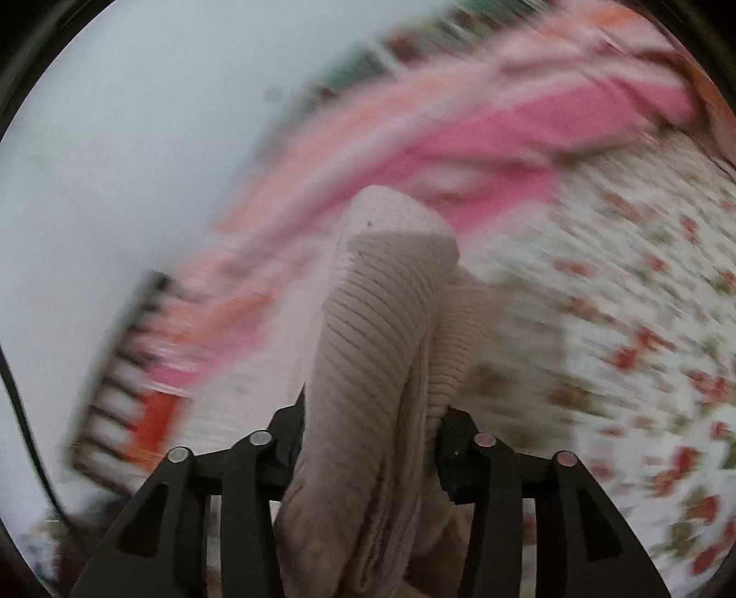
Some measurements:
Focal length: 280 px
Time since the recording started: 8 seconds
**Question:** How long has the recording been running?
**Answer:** 8 seconds

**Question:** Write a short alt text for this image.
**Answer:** A black gripper holding up a pale ribbed cloth over floral-print fabric.

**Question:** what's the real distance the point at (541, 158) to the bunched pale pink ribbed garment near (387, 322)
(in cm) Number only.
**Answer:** 31.1

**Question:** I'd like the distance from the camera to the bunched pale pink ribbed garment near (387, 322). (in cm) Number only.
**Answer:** 7.9

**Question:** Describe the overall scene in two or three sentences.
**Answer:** A black two-jawed gripper holds a bunched, pale pink ribbed fabric item in front of the camera. Behind it is a white surface covered with red and green floral print, with a pink and orange striped cloth lying along its far side. A plain pale wall fills the upper left, and the background is blurry.

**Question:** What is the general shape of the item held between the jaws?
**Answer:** Tall, folded column with a rounded top

